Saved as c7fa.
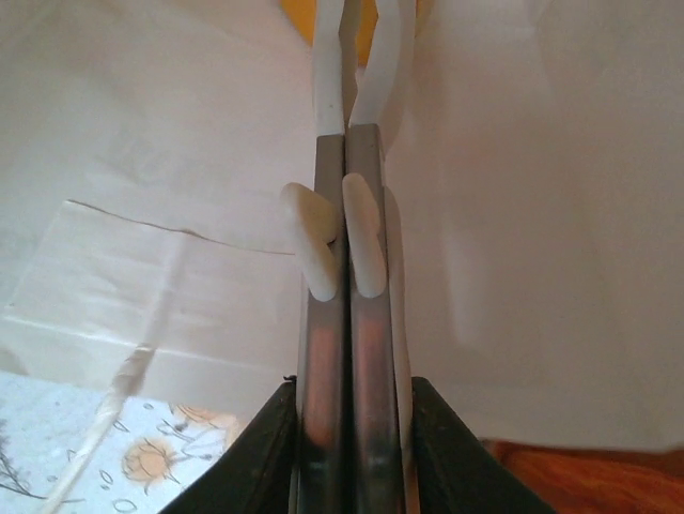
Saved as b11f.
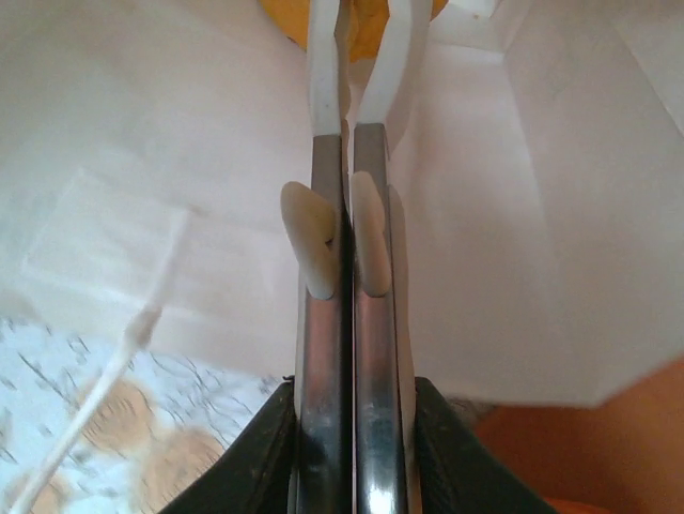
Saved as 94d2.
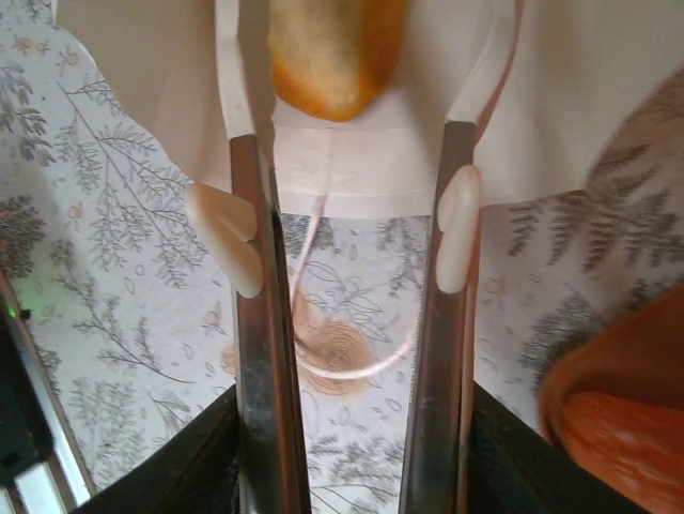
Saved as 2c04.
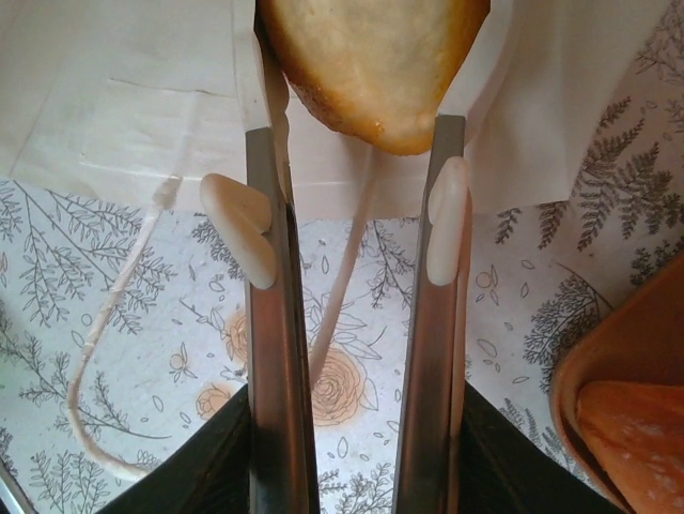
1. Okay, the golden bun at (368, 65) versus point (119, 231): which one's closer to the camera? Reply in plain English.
The golden bun at (368, 65) is the nearer one.
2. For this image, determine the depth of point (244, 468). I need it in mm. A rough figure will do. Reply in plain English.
Around 76 mm.
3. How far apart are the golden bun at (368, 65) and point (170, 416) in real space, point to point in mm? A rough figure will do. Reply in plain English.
~192 mm
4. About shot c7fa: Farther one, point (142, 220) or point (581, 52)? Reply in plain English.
Point (581, 52).
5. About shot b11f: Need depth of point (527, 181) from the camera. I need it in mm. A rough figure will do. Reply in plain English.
Somewhere near 252 mm.
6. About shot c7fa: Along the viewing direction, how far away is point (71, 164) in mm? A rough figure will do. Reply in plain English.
Close to 200 mm.
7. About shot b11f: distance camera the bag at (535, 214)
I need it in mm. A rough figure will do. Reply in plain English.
Roughly 249 mm.
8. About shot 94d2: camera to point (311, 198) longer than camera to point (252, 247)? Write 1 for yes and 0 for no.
1
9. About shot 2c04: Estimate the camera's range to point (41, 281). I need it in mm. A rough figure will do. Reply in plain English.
About 224 mm from the camera.
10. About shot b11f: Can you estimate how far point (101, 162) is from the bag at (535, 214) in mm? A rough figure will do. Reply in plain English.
About 237 mm.
